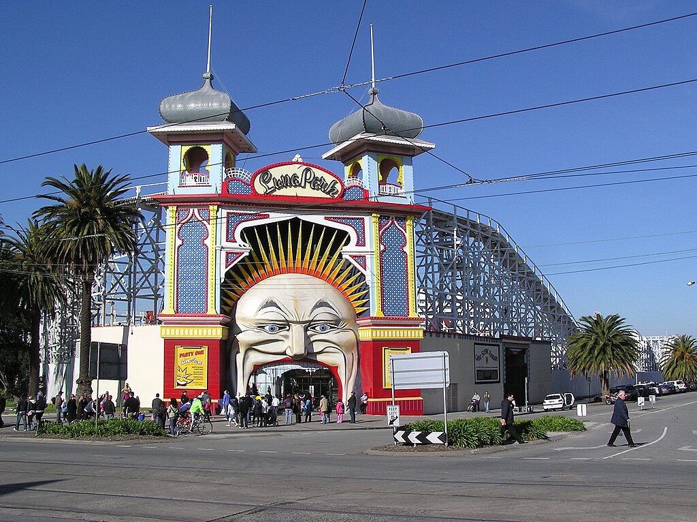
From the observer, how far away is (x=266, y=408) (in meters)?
37.0

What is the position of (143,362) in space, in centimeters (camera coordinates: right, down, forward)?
(-1233, 611, 4475)

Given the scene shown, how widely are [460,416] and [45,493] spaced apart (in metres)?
32.1

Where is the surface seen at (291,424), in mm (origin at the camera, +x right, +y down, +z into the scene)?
(-2946, 8451, 38625)

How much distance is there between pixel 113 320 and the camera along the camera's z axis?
50.5 metres

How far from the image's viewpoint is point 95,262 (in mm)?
41250

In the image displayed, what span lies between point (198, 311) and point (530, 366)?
106ft

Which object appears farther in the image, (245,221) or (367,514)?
(245,221)

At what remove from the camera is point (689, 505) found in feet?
37.1

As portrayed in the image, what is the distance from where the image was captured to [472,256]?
56562 mm

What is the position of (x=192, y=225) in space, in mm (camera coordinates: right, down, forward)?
(-8839, -2031, 42344)

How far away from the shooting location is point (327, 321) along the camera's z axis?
139ft

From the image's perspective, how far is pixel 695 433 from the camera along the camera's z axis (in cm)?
2925

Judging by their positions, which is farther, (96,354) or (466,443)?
(96,354)

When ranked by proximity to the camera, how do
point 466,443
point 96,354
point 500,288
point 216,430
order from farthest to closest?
point 500,288 > point 216,430 > point 96,354 > point 466,443

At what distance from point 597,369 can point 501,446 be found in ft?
138

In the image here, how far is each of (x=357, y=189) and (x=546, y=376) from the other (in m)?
30.7

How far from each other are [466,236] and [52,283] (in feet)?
95.7

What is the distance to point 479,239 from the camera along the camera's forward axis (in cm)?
5750

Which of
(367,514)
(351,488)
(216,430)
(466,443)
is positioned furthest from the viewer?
(216,430)

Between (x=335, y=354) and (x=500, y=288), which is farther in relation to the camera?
(x=500, y=288)

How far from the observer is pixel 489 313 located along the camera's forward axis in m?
57.6

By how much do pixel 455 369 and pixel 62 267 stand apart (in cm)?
2588
